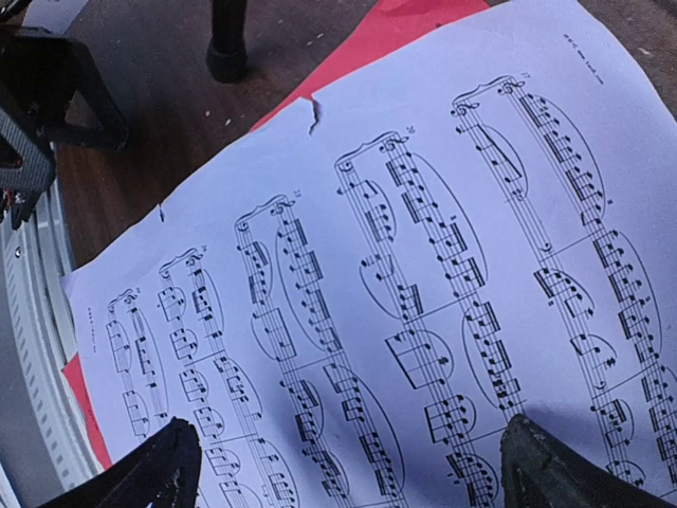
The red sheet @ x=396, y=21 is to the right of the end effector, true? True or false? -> True.
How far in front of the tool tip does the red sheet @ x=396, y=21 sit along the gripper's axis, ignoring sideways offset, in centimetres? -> 8.3 cm.
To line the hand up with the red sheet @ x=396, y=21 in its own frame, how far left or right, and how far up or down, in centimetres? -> Right by 1.9 cm and up by 12.1 cm.
